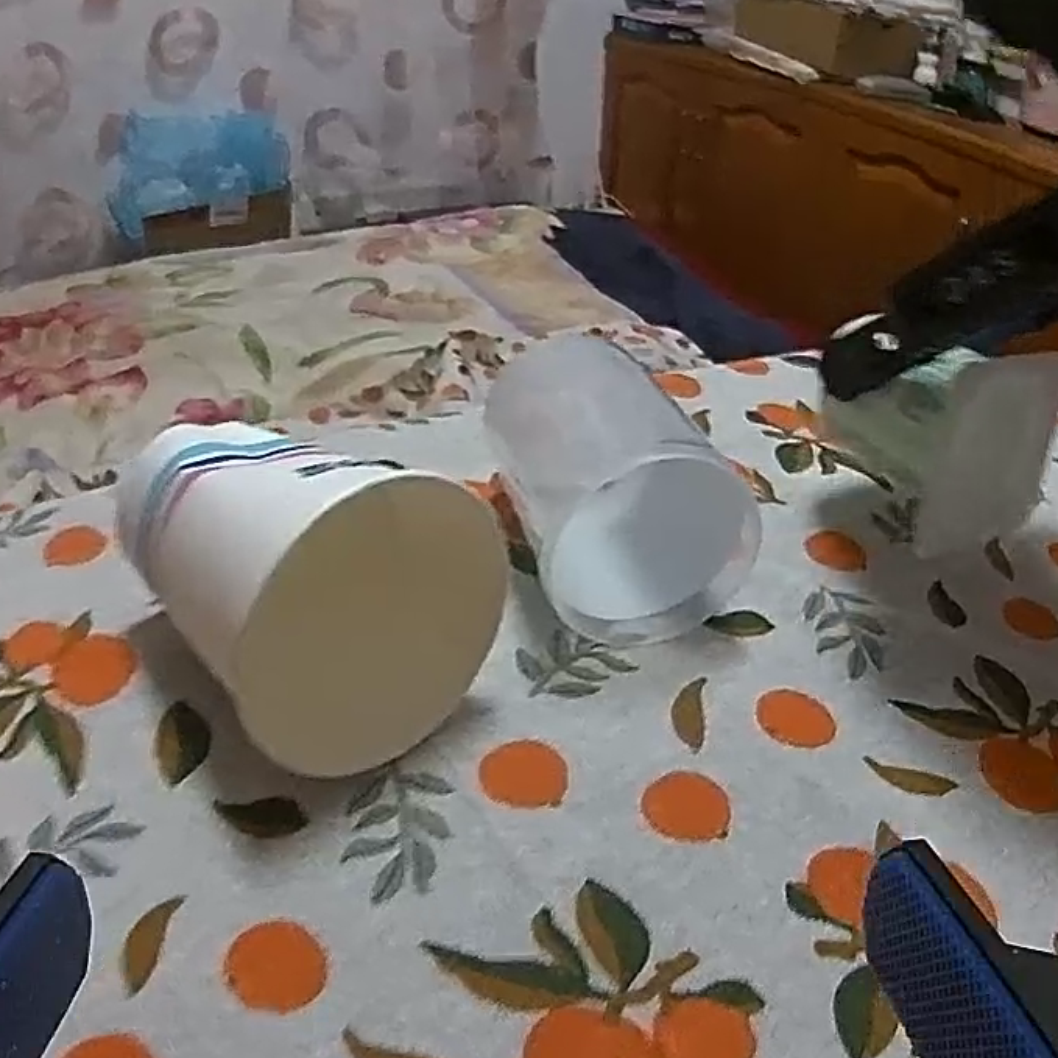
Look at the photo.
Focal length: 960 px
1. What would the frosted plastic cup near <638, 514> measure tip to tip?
9.3 centimetres
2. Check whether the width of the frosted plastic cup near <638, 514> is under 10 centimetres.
Yep
